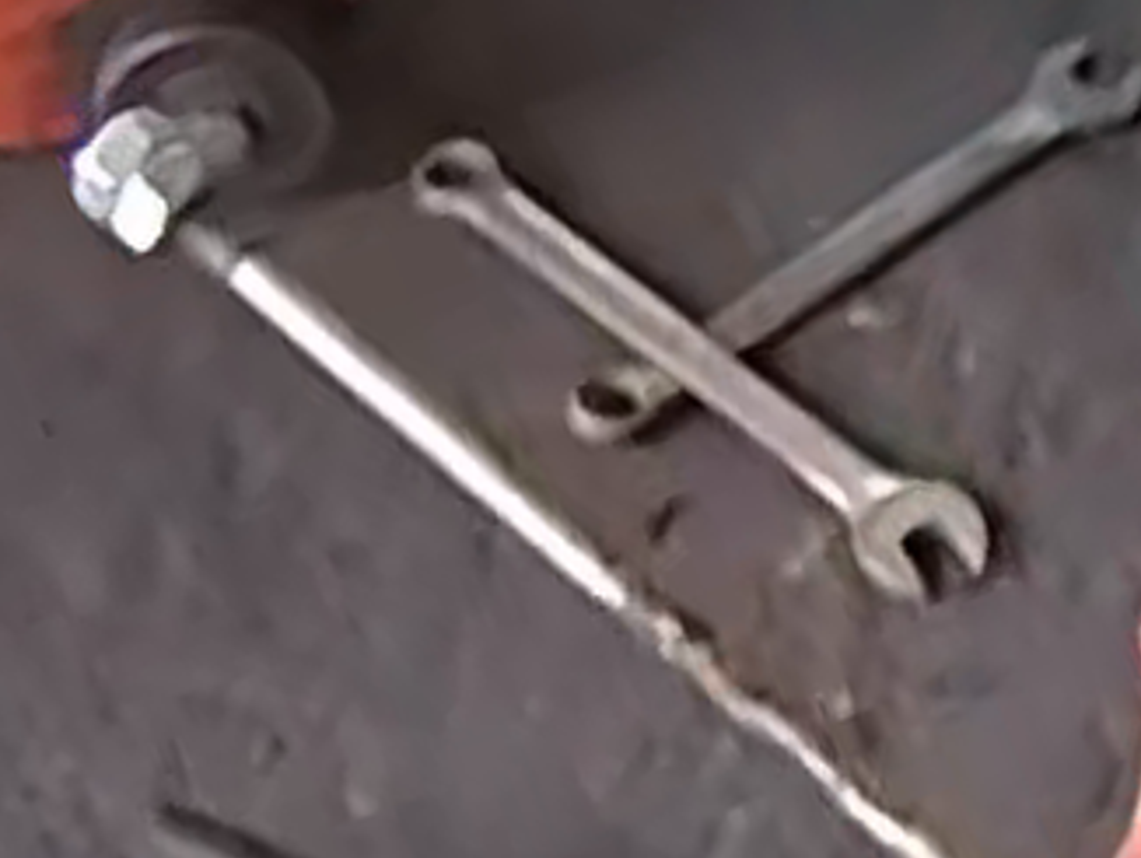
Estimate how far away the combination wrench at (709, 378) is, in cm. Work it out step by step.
Edge pixels: (409, 171), (975, 578)
Physical size parallel to the image plane ≈ 14.9 cm
Size in pixels = sqrt((975 - 409)^2 + (578 - 171)^2) = 697 px
Focal length ≈ 2580 px
Distance from the camera = focal length * physical size / size in pixels = 2580 * 14.9 / 697 = 55.2 cm
